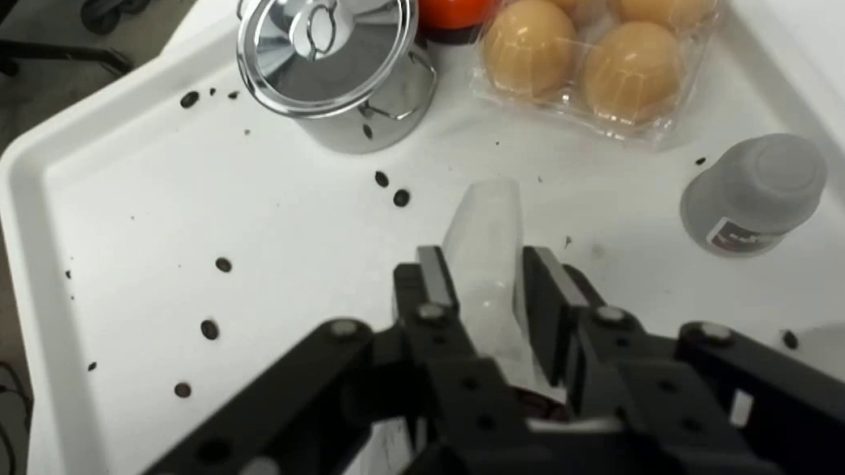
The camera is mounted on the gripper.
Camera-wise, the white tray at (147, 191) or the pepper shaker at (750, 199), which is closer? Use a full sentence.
Between the white tray at (147, 191) and the pepper shaker at (750, 199), the one more in the foreground is the pepper shaker.
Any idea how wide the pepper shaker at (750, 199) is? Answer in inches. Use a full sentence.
The estimated width of the pepper shaker at (750, 199) is 1.5 inches.
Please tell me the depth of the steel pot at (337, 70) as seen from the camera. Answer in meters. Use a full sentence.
The steel pot at (337, 70) appears at a camera distance of 0.291 meters.
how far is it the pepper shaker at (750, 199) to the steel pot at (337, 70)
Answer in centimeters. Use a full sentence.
As the crow flies, the pepper shaker at (750, 199) to the steel pot at (337, 70) is 18.7 centimeters.
